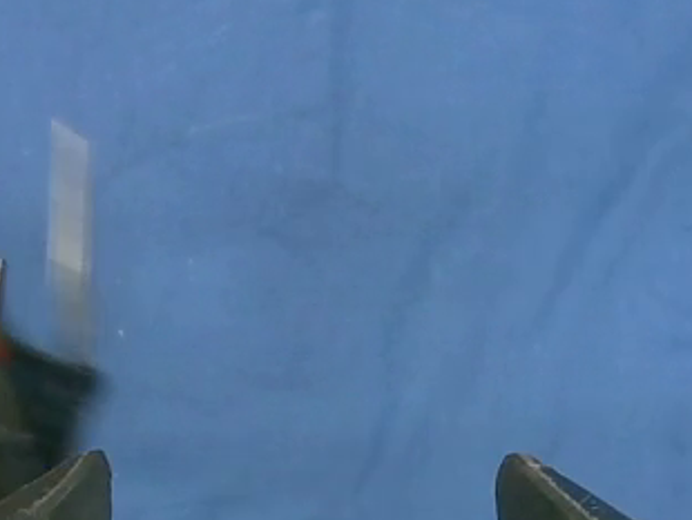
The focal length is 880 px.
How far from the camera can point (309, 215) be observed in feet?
1.376

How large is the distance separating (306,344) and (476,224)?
0.321 ft

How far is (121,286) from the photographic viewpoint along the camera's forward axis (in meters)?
0.419

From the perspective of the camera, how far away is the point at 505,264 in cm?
42.0

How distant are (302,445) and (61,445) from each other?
0.147 metres

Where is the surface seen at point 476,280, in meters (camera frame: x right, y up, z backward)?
(0.061, -0.010, -0.420)

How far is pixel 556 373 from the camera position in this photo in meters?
0.421

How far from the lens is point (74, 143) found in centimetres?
41.8

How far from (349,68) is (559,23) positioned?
98 mm

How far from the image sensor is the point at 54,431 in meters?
0.296

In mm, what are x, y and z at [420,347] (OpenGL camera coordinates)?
(35, -42, -420)

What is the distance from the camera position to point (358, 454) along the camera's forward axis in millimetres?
421

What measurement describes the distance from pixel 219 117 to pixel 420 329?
137 millimetres

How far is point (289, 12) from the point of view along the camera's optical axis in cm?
41.7

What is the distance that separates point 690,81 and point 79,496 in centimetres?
37.9

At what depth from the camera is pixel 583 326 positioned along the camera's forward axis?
0.421 m

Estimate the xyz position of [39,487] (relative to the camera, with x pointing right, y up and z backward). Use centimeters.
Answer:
(-4.4, -3.2, -12.1)

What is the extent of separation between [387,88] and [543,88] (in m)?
0.072
